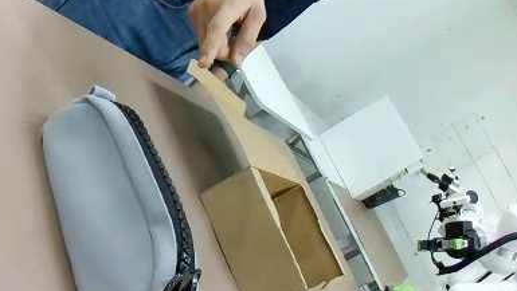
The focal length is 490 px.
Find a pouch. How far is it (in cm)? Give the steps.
Pixel: (109, 212)
Opposite edges: (60, 228), (178, 195)
Span in pixels = sqrt((178 - 60)**2 + (228 - 195)**2) = 123 px
Actual span ~ 10.0 cm
Depth = focal length * actual span / span in pixels = 490 * 10.0 / 123 = 39.8 cm
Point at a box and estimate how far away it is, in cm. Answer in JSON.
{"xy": [255, 246], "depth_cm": 61.9}
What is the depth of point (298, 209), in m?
0.840
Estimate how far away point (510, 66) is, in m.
3.193
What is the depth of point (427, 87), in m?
3.472
